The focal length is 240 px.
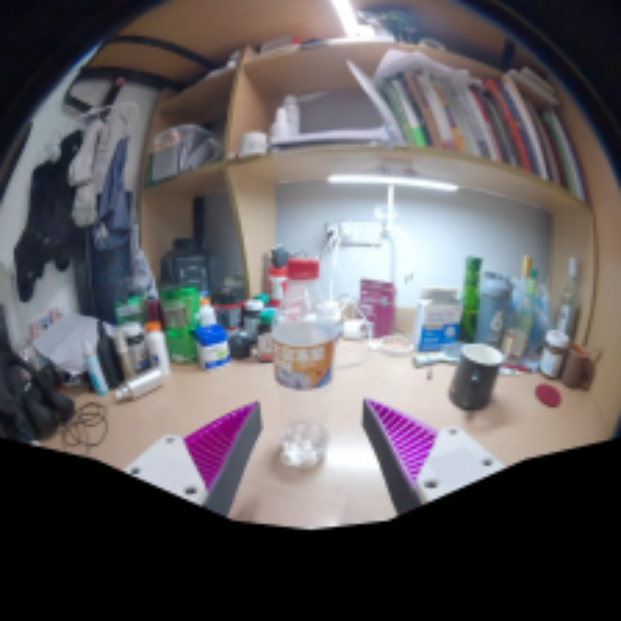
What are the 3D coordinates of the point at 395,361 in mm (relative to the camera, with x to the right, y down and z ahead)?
(198, 125, 545)

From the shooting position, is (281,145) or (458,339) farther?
(458,339)

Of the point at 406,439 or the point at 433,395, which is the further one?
the point at 433,395

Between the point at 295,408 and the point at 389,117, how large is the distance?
0.567m

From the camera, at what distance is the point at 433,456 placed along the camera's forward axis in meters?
0.073

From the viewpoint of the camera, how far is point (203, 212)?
0.919 m

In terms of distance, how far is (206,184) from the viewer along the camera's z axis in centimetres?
64.7

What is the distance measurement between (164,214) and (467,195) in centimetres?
108.8

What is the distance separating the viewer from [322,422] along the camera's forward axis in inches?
9.62

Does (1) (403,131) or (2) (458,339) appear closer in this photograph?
(1) (403,131)

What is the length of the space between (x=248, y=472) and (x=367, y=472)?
150 mm

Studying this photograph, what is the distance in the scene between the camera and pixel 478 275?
1.778ft

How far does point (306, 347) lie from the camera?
0.207 metres

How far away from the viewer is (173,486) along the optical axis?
53 millimetres

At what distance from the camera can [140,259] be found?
614mm

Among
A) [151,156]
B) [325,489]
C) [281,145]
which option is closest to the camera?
[325,489]

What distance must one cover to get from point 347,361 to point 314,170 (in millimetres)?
481

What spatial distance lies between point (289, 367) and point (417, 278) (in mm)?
703

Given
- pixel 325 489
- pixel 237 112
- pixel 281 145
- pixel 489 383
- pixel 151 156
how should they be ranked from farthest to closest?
pixel 151 156 → pixel 237 112 → pixel 281 145 → pixel 489 383 → pixel 325 489

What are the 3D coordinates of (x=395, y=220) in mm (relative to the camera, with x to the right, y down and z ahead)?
(282, -301, 751)

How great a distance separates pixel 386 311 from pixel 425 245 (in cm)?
30.2

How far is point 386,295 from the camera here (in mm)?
639

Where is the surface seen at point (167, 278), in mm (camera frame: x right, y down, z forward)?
(-470, -99, 685)
